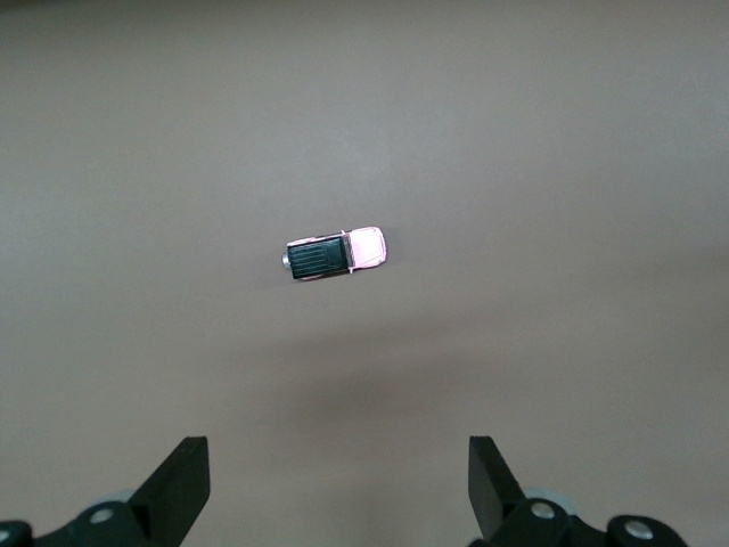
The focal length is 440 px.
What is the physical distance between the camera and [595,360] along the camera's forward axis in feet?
2.009

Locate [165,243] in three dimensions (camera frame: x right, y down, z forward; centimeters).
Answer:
(-27.2, -4.7, 59.1)

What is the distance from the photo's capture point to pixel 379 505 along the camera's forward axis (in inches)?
25.14

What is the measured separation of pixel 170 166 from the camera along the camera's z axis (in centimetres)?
57.9

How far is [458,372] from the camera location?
0.614 metres

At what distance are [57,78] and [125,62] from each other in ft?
0.300

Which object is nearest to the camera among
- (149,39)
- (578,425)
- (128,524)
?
(128,524)

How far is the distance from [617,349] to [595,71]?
0.373m

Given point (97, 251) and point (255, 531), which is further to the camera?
point (255, 531)

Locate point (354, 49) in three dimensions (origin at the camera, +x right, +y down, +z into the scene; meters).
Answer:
(-0.017, -0.293, 0.562)

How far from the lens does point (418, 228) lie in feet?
1.938

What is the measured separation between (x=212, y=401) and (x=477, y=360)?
1.233 feet

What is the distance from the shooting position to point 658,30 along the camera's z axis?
560 mm

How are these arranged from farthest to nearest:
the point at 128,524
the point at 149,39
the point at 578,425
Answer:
the point at 578,425 > the point at 149,39 > the point at 128,524

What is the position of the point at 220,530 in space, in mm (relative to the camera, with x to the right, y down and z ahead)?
(-217, 370, 643)

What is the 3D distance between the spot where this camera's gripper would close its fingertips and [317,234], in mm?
448

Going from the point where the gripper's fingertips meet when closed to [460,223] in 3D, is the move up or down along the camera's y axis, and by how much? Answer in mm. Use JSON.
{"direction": "up", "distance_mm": 135}

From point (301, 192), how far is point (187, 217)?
15.6cm

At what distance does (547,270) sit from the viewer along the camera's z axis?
0.597 meters

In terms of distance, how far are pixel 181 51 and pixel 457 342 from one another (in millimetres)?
526

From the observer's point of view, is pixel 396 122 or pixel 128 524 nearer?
pixel 128 524

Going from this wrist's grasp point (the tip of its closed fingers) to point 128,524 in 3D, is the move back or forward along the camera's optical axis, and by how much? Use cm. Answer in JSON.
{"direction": "back", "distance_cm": 6.3}

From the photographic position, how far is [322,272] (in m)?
0.557

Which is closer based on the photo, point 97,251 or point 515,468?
point 97,251

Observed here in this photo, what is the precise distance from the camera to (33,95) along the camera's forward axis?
0.567 meters

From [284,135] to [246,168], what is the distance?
0.066 m

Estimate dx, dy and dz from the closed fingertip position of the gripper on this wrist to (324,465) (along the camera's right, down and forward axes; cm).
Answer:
(-5.3, 20.6, 46.6)
